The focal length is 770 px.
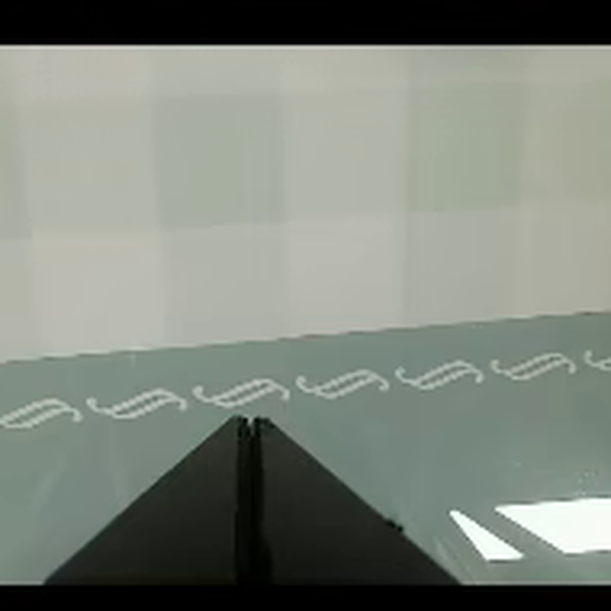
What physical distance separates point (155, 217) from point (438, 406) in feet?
0.389

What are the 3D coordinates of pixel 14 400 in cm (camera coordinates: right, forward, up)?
(-9.4, 24.5, -3.1)

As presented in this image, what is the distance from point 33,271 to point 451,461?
16.0 centimetres

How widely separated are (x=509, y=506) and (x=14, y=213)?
204mm

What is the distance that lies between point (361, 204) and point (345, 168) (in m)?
0.013

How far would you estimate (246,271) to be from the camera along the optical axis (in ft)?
0.814

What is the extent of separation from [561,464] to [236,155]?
0.166 m

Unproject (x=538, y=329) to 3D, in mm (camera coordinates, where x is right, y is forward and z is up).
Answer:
(81, 273, -8)

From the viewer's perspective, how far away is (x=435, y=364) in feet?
0.884

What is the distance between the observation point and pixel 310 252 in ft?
0.820

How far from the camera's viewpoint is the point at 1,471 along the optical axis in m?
0.250

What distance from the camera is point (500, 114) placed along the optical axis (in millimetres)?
249

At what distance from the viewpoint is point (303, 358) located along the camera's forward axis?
0.854 ft

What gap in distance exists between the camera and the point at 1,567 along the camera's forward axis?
0.261 meters

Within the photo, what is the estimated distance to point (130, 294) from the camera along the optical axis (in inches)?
9.56

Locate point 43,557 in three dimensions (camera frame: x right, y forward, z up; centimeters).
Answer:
(-9.1, 26.2, -8.8)

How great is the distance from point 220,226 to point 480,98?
91 millimetres

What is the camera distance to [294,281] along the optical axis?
9.92 inches
